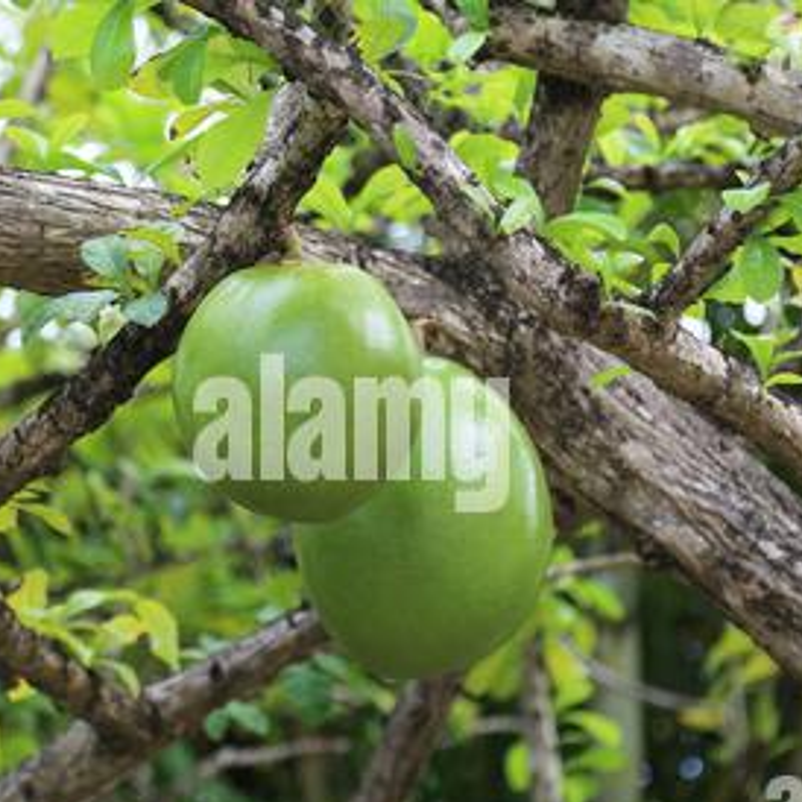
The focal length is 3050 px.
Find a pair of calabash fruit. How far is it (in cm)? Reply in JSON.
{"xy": [390, 516], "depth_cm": 164.1}
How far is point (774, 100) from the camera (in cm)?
188.4
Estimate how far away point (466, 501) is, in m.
1.65
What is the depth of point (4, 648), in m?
1.99
